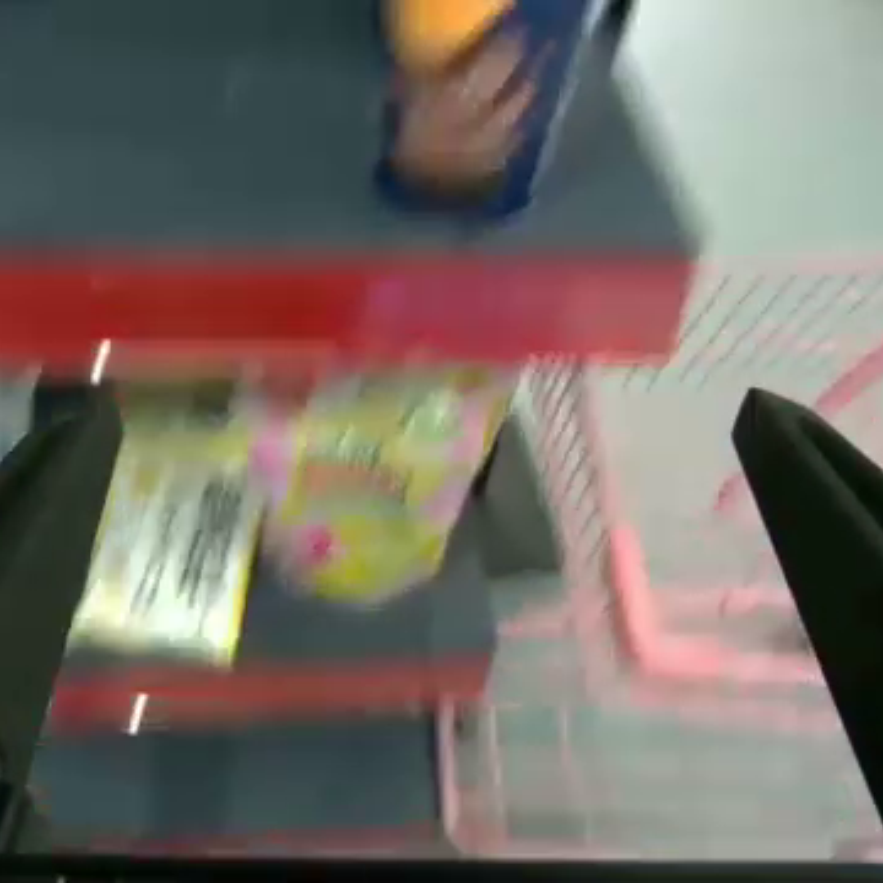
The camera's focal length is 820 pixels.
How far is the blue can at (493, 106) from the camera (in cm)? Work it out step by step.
Physical span ≈ 5.5 cm
Edge pixels: (389, 102), (558, 110)
Span in pixels = √((558 - 389)² + (110 - 102)²) = 169 px
Distance from the camera = focal length × physical span / span in pixels = 820 × 5.5 / 169 = 26.7 cm
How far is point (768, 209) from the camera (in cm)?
191.9
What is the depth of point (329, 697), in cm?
65.6
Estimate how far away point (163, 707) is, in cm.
64.5
